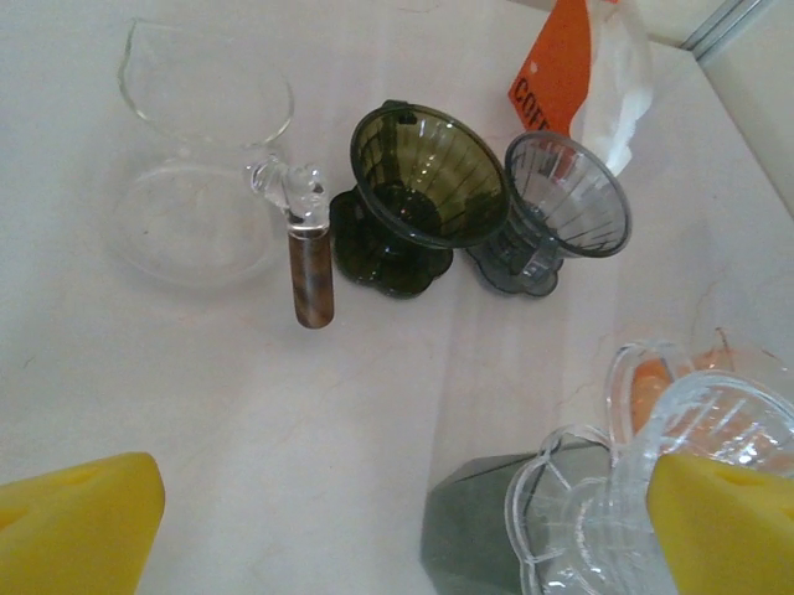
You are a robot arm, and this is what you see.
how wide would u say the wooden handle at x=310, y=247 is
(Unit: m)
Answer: 0.020 m
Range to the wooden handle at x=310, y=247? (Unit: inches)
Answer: 9.4 in
